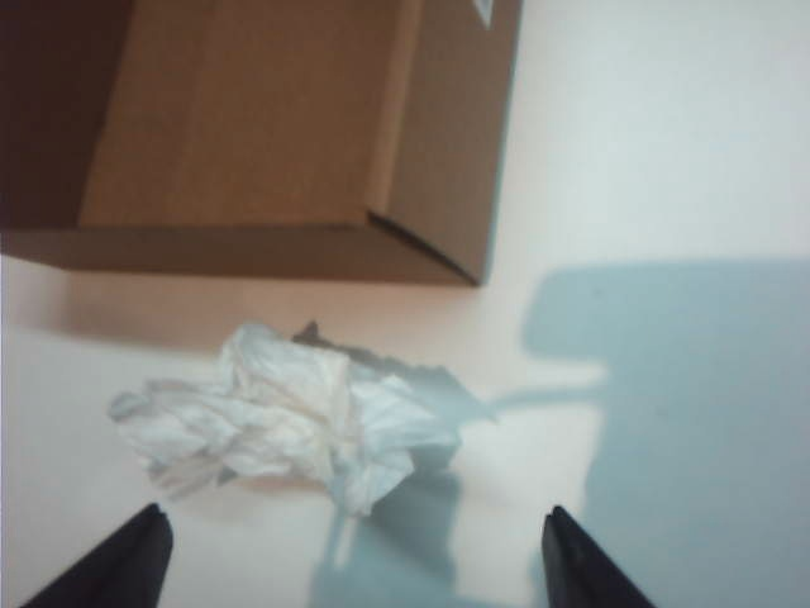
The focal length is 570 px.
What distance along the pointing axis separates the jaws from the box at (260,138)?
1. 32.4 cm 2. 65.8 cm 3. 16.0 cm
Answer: 3
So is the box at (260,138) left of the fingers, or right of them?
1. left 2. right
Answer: 1
